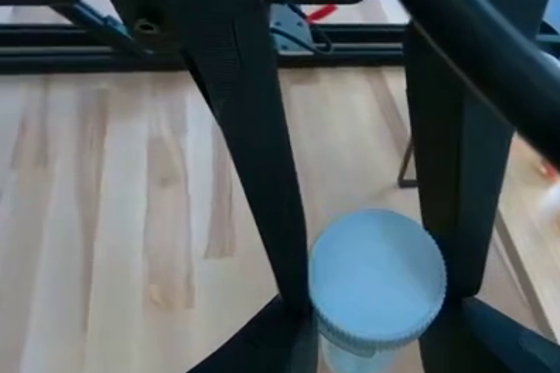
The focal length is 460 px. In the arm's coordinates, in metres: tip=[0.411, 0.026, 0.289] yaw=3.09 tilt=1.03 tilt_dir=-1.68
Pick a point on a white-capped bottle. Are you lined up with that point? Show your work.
White-capped bottle: at (376, 286)
Spot straight below the gripper: (379, 296)
Error right in the picture ≈ -0.005 m
Error up in the picture ≈ -0.010 m, after correcting for the viewing angle (in raw pixels, the point is above the landing spot)
Picture right, in the arm's axes = (cos(yaw), sin(yaw)) = (cos(3.09), sin(3.09)) = (-0.999, 0.052)
Picture up, in the arm's axes = (-sin(yaw), cos(yaw)) = (-0.052, -0.999)
Move = error right * picture right + error up * picture up = -0.005 * (-0.999, 0.052) + (-0.010) * (-0.052, -0.999) = (0.006, 0.010) m
Goal = tip + move = (0.411, 0.026) + (0.006, 0.010) = (0.417, 0.036) m
Length of the move = sqrt(0.006^2 + 0.010^2) = 0.012 m
Lined up (within 0.02 m)? 0.012 < 0.02, so yes
